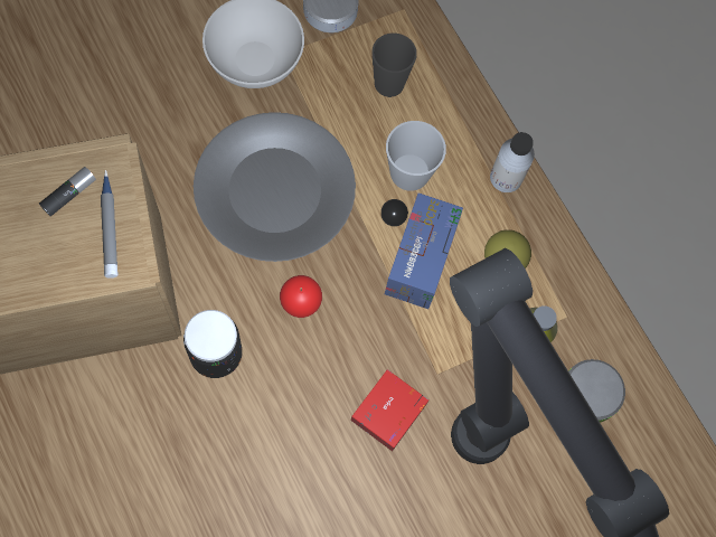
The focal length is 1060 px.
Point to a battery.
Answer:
(67,191)

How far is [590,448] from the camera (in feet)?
3.618

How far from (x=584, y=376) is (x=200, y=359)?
1.714 feet

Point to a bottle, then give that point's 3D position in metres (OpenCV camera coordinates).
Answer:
(512, 162), at (0.218, -0.149, 1.483)

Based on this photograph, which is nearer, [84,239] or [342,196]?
[84,239]

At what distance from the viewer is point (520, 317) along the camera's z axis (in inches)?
42.66

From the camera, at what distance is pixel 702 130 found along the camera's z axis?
2.624 m

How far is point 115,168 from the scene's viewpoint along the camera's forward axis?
4.231ft

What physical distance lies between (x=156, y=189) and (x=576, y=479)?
725 mm

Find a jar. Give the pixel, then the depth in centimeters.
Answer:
[213,344], 137.1 centimeters

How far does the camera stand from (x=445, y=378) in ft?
4.841

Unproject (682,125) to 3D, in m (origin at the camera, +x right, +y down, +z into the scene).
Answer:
(0.808, -0.355, 2.625)

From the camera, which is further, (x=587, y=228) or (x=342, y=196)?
(x=587, y=228)

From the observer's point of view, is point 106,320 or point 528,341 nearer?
point 528,341

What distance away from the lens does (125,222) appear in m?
1.268

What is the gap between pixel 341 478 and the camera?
4.671ft

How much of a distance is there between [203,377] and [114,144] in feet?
1.156

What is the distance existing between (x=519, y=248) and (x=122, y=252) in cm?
55.0

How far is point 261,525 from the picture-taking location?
1.398 m

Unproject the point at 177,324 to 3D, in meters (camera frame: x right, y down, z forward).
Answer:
(-0.243, 0.076, 1.422)

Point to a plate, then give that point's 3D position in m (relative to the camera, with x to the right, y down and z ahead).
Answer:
(274, 187), at (-0.122, -0.119, 1.551)
